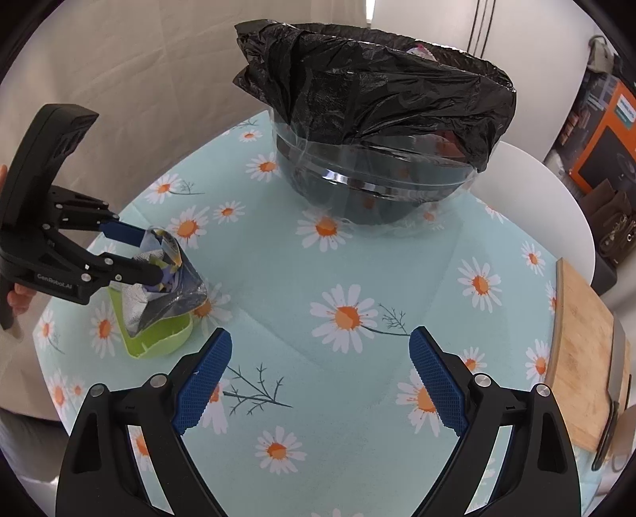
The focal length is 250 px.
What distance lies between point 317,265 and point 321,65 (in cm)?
17.2

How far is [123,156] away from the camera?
0.369 m

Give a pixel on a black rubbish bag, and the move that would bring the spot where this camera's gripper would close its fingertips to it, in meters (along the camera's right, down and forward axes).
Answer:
(378, 119), offset (0.033, -0.119, -0.011)

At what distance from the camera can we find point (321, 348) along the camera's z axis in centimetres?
19.3

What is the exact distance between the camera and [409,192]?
0.183 meters

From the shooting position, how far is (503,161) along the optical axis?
30.8 centimetres

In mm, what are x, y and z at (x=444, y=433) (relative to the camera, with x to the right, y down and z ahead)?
(109, 145, 151)

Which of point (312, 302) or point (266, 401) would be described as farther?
point (312, 302)

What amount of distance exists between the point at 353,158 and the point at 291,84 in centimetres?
6.8

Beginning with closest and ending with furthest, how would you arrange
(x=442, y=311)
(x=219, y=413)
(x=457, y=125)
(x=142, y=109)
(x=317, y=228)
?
(x=457, y=125)
(x=219, y=413)
(x=442, y=311)
(x=317, y=228)
(x=142, y=109)

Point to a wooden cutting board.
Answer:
[584,350]

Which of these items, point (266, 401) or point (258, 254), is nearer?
point (266, 401)

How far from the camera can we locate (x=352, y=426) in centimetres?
16.0

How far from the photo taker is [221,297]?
0.699ft

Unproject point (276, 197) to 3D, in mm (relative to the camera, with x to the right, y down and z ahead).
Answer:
(-48, -79, 278)

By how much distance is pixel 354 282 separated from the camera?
225mm

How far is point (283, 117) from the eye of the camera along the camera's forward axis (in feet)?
0.526

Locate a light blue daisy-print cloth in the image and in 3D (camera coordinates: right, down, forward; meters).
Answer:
(358, 278), at (0.038, 0.013, 0.227)

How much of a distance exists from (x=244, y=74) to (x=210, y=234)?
6.61 inches
